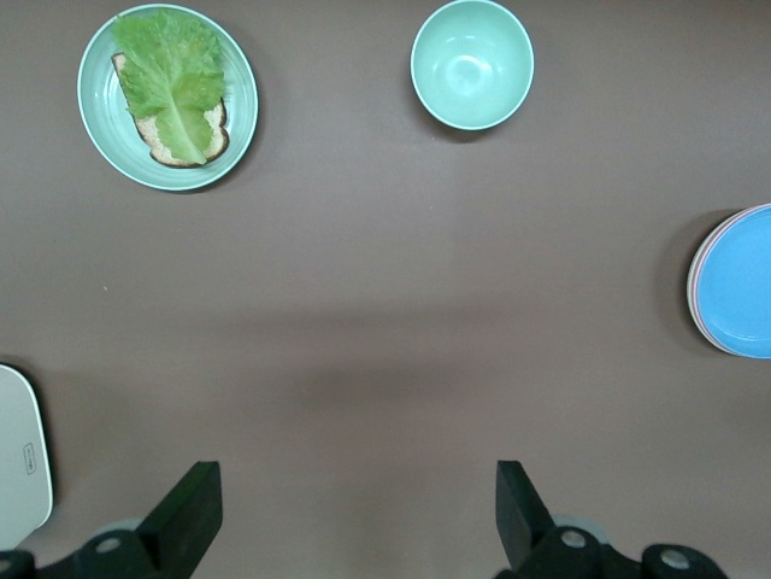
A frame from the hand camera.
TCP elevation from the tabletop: 0.437 m
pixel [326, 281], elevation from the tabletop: 0.000 m
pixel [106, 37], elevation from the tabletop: 0.015 m
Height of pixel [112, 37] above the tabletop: 0.015 m
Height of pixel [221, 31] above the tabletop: 0.019 m
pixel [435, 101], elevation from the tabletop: 0.021 m
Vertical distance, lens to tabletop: 0.588 m
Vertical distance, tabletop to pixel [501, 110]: 0.030 m
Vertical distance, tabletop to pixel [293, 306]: 0.000 m
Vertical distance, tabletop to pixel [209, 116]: 0.017 m
